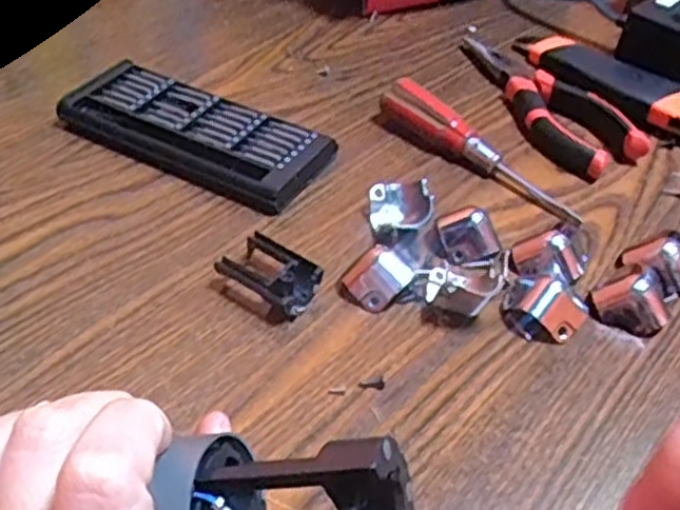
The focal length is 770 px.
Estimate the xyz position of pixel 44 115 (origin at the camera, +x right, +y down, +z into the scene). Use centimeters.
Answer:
(-17.9, -8.5, 46.7)

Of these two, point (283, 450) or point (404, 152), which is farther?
point (404, 152)

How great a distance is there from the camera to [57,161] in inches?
17.16

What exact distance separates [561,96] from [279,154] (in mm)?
190

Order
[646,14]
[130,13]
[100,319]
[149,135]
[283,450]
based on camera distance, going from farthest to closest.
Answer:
[130,13] > [646,14] > [149,135] > [100,319] > [283,450]

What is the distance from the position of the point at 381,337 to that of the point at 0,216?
8.26 inches

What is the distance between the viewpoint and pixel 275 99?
0.492 metres

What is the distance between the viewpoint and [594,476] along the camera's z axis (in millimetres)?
306

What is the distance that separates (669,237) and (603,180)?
2.71 inches

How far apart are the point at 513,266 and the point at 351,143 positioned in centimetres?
13.3

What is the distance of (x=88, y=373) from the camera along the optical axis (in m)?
0.335

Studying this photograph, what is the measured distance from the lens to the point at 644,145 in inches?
17.86

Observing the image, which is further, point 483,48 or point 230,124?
point 483,48

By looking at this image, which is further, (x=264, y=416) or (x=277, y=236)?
(x=277, y=236)

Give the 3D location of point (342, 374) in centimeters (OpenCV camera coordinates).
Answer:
(0.1, 5.2, 33.7)

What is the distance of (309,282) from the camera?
1.193 feet

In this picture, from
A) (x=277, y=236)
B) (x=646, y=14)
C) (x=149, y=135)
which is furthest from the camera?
(x=646, y=14)

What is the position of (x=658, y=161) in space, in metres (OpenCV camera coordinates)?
(0.191, -0.056, 0.462)

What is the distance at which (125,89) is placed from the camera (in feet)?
1.524

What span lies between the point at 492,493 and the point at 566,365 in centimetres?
7.7

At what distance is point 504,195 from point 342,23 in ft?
0.698

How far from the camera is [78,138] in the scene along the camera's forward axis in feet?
1.477

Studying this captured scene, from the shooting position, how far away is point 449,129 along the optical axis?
17.67 inches
